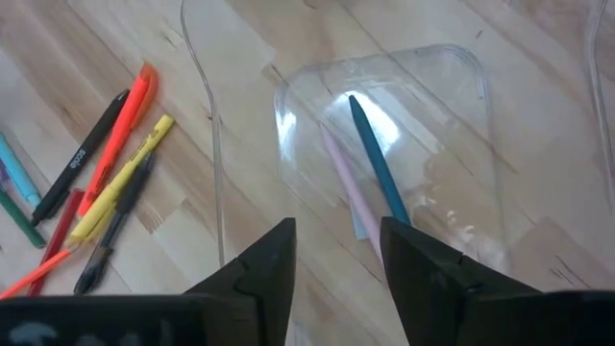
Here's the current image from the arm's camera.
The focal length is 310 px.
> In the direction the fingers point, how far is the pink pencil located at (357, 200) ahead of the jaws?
10.4 cm.
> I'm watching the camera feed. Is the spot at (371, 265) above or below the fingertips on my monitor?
Below.
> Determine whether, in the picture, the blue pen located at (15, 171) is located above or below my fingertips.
Above.
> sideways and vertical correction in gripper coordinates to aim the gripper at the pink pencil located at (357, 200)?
Right: 2.4 cm; down: 3.8 cm.
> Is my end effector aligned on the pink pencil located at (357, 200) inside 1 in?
No.
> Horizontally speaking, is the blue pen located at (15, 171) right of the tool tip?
No.
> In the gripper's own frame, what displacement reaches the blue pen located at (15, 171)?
Left: 27.0 cm; down: 3.7 cm; forward: 16.1 cm.
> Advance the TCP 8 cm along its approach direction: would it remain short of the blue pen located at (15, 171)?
Yes.
